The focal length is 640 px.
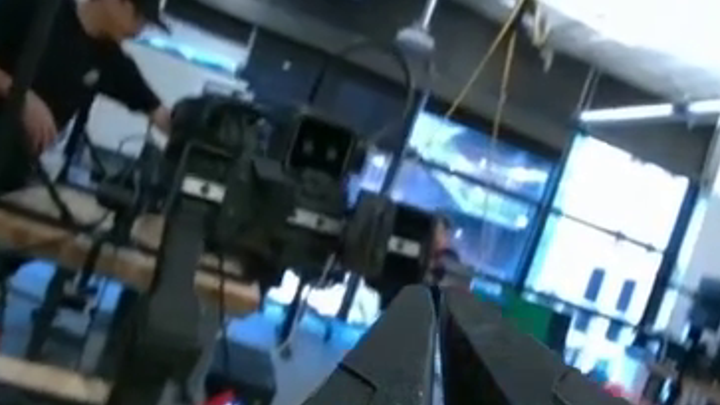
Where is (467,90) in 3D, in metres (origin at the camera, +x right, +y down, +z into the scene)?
(0.713, -0.740, 4.284)

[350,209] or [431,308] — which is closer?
[431,308]

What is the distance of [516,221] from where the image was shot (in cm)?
435.7

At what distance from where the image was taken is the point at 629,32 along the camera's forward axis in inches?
144.79

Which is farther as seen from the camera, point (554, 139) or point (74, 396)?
point (554, 139)

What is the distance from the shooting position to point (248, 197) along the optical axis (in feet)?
1.38

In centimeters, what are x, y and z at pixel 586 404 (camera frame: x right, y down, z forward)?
(2.3, 2.1, 6.6)

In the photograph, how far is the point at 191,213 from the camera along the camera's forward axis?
42.6 cm

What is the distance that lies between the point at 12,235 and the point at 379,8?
2.95 metres

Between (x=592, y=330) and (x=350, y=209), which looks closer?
(x=350, y=209)

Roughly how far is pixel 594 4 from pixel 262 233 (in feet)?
11.90

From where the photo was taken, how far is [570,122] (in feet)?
14.33

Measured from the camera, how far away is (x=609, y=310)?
4363 mm

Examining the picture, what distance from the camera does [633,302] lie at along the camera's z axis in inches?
172.28

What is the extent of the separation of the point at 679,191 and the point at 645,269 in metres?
0.59

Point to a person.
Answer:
(58, 56)

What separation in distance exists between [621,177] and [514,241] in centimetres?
86.8

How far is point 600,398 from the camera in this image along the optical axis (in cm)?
6.7
